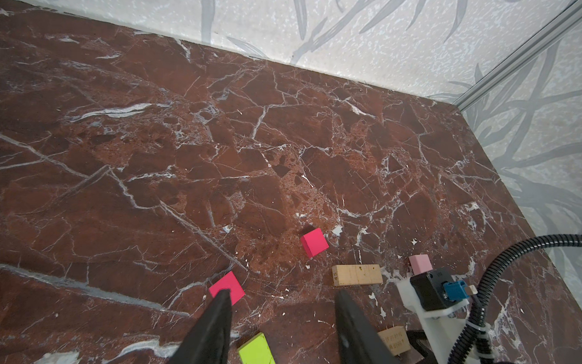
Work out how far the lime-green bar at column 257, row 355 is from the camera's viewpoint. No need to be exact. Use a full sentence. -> Measured from the camera, the lime-green bar at column 257, row 355 is 23 centimeters away.
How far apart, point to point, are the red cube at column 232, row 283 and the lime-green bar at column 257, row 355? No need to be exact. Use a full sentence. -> A straight line from the red cube at column 232, row 283 to the lime-green bar at column 257, row 355 would be 7 centimeters long.
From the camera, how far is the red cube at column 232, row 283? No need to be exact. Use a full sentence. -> Looking through the camera, the red cube at column 232, row 283 is about 25 centimeters away.
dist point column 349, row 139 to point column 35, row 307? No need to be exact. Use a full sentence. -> The estimated distance from point column 35, row 307 to point column 349, row 139 is 49 centimeters.
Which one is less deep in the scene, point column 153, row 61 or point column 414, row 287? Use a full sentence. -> Out of point column 153, row 61 and point column 414, row 287, closest to the camera is point column 414, row 287.
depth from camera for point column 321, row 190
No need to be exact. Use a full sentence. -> The distance from the camera to point column 321, row 190 is 38 centimeters.
